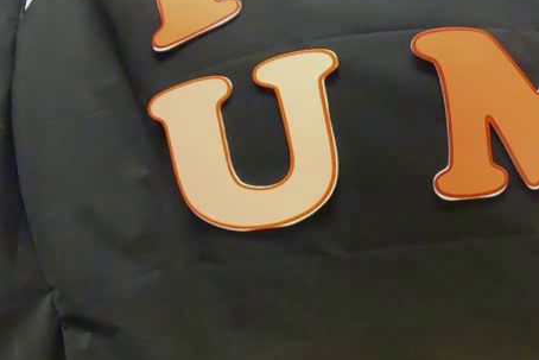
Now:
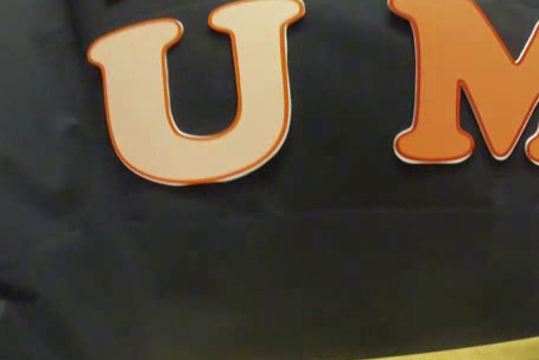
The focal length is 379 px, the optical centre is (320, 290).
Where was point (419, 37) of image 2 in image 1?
[445, 78]
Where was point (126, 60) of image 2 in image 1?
[184, 116]
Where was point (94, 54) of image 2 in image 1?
[154, 110]
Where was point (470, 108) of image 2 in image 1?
[501, 142]
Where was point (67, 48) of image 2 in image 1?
[127, 101]
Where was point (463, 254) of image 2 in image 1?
[508, 281]
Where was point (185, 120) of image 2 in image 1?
[245, 172]
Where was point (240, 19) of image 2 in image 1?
[281, 74]
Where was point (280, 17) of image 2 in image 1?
[317, 70]
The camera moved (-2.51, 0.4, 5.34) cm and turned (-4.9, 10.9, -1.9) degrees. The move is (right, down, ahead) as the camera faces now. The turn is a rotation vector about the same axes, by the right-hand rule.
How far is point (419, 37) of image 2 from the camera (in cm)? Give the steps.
In image 1: (445, 78)
Lens distortion: too large to triangulate
Depth: about 38.3 cm
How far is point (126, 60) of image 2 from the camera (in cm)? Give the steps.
In image 1: (184, 116)
Lens distortion: too large to triangulate
Depth: about 39.1 cm
